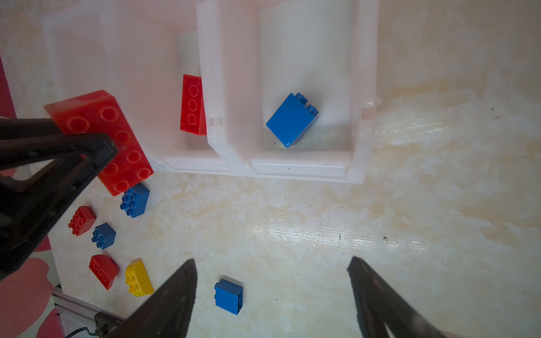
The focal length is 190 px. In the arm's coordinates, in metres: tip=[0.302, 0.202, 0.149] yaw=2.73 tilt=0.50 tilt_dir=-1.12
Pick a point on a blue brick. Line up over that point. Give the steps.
Blue brick: pixel (294, 117)
Going straight down, the gripper lands at: (315, 190)
Error right in the picture ≈ -0.017 m
Error up in the picture ≈ 0.076 m
Picture right, in the arm's axes = (cos(yaw), sin(yaw)) = (cos(2.73), sin(2.73)) = (-0.916, 0.400)
Picture up, in the arm's axes = (-sin(yaw), cos(yaw)) = (-0.400, -0.916)
Move = error right * picture right + error up * picture up = -0.017 * (-0.916, 0.400) + 0.076 * (-0.400, -0.916) = (-0.015, -0.076) m
Goal = tip + move = (0.302, 0.202) + (-0.015, -0.076) = (0.287, 0.126) m
Distance to move = sqrt((-0.015)^2 + (-0.076)^2) = 0.077 m
Lined up before moving (within 0.02 m)? 0.077 >= 0.02, so no
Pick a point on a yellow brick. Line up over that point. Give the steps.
Yellow brick: pixel (137, 279)
Going straight down, the gripper lands at: (315, 190)
Error right in the picture ≈ -0.312 m
Error up in the picture ≈ -0.188 m
Picture right, in the arm's axes = (cos(yaw), sin(yaw)) = (cos(2.73), sin(2.73)) = (-0.916, 0.400)
Picture up, in the arm's axes = (-sin(yaw), cos(yaw)) = (-0.400, -0.916)
Move = error right * picture right + error up * picture up = -0.312 * (-0.916, 0.400) + (-0.188) * (-0.400, -0.916) = (0.361, 0.047) m
Goal = tip + move = (0.302, 0.202) + (0.361, 0.047) = (0.663, 0.249) m
Distance to move = sqrt(0.361^2 + 0.047^2) = 0.364 m
Lined up before moving (within 0.02 m)? 0.364 >= 0.02, so no
